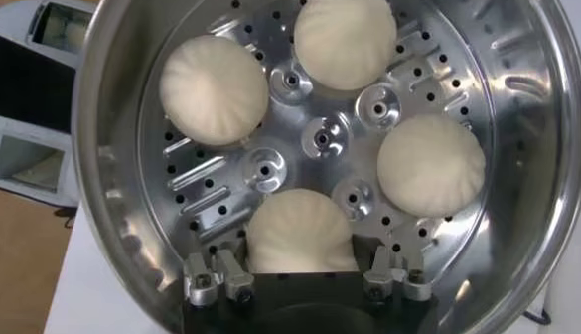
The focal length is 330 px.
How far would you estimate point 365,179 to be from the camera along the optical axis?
255mm

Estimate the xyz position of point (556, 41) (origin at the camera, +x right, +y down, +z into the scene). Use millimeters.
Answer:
(161, -76, 197)

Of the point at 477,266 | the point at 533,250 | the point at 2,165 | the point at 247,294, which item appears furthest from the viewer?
the point at 2,165

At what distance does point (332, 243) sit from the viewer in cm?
22.8

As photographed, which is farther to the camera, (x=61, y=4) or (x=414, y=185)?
(x=61, y=4)

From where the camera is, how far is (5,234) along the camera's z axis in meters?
1.087

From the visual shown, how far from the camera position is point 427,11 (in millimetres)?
263

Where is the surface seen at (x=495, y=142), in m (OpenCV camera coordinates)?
(0.156, -0.018, 0.247)

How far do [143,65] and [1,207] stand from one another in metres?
1.238

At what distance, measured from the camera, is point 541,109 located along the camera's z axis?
0.693 feet

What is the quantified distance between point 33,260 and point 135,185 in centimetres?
118.3

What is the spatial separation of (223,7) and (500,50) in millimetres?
208

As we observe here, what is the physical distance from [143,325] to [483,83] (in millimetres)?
433

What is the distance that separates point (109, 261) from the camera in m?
0.172

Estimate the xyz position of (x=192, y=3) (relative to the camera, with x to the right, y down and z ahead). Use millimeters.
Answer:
(-73, -121, 244)

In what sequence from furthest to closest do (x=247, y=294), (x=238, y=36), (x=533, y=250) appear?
1. (x=238, y=36)
2. (x=533, y=250)
3. (x=247, y=294)

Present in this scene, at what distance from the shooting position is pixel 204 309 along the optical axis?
0.140 meters

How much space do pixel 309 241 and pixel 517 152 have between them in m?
0.159

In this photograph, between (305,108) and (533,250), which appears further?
(305,108)

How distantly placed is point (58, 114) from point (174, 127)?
744 millimetres

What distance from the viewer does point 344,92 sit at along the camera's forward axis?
0.846 ft

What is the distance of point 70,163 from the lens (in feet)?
2.901

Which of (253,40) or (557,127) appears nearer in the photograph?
(557,127)
